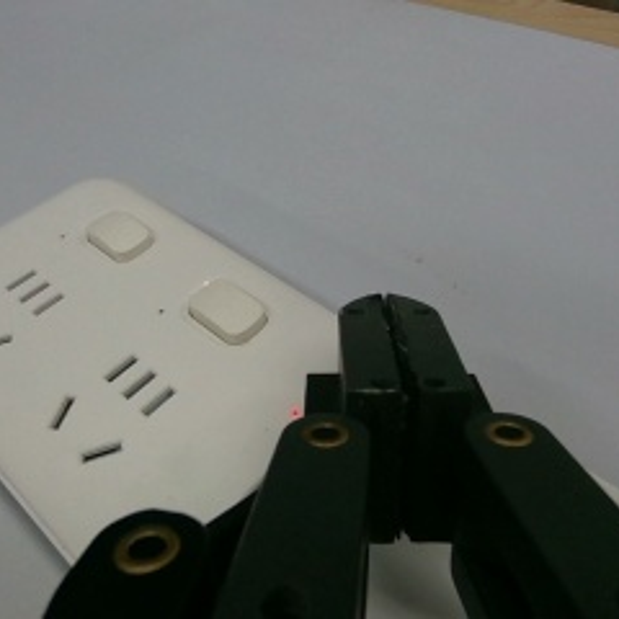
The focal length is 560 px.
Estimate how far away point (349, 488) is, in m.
0.061
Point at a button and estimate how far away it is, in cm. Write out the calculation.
Position in the image: (228, 310)
Opposite edges: (212, 332), (243, 291)
Apparent size = sqrt((243 - 212)^2 + (332 - 291)^2) = 51 px
Actual size: about 1.2 cm
Depth = focal length * actual size / apparent size = 560 * 1.2 / 51 = 13.2 cm
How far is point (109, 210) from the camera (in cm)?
15.3
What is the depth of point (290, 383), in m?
0.112
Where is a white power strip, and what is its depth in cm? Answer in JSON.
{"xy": [112, 352], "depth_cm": 12.1}
